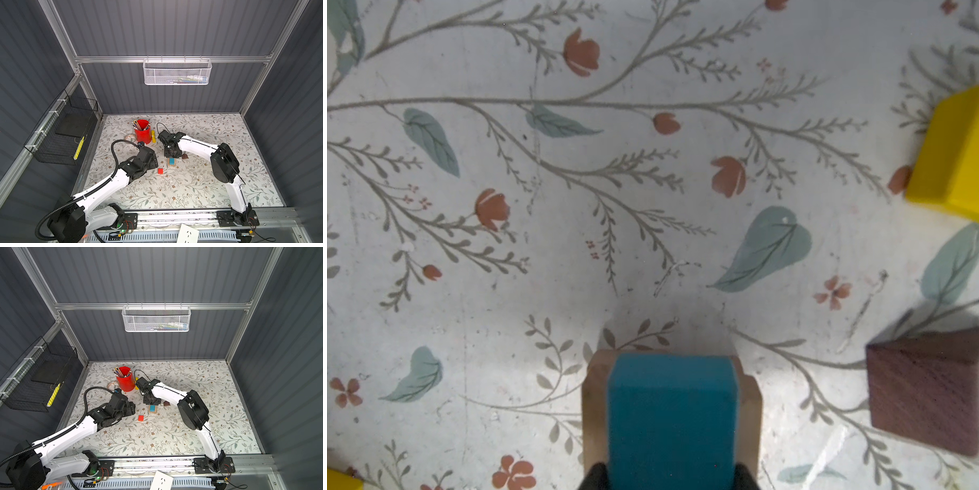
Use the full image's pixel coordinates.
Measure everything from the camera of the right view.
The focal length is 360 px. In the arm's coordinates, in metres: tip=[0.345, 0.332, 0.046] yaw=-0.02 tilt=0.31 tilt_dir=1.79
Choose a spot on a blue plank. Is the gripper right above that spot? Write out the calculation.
Blue plank: at (671, 410)
Spot straight below the gripper: (667, 484)
Gap right in the picture ≈ 0.001 m
Gap up in the picture ≈ 0.026 m
Picture right, in the arm's axes = (cos(yaw), sin(yaw)) = (cos(-0.02), sin(-0.02)) = (1.000, -0.020)
Picture up, in the arm's axes = (-sin(yaw), cos(yaw)) = (0.020, 1.000)
Move = gap right × picture right + gap up × picture up = 0.001 × (1.000, -0.020) + 0.026 × (0.020, 1.000) = (0.002, 0.026) m
Goal = tip + move = (0.345, 0.332) + (0.002, 0.026) = (0.347, 0.358) m
Length of the move = √(0.002² + 0.026²) = 0.026 m
Lined up (within 0.02 m)? 0.026 ≥ 0.02, so no
